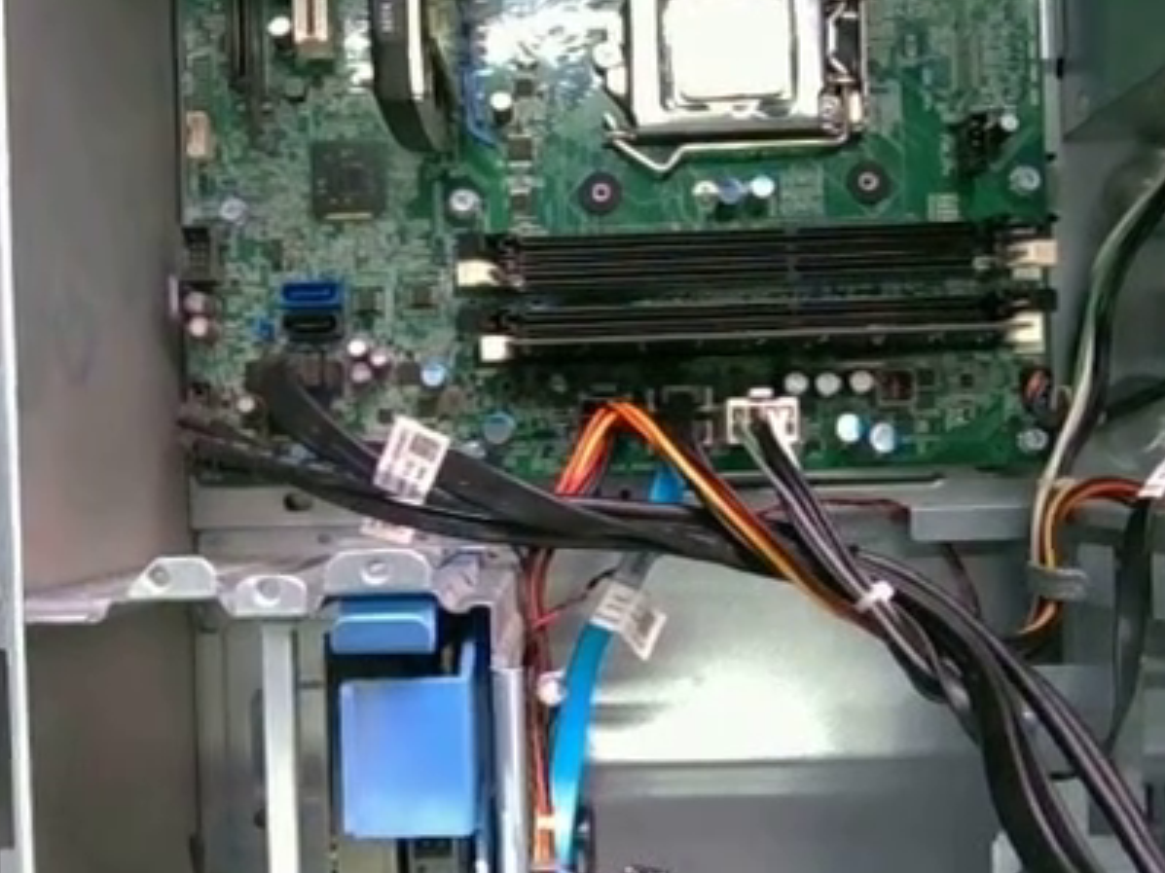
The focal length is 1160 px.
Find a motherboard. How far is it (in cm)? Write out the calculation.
Position in the image: (602, 86)
Edges: (182, 128), (1043, 128)
Span in the image = 1043 - 182 = 861 px
True span ≈ 24.4 cm
Depth = focal length × true span / span in the image = 1160 × 24.4 / 861 = 32.9 cm
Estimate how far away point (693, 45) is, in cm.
32.2
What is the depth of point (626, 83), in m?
0.326
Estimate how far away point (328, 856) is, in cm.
19.6
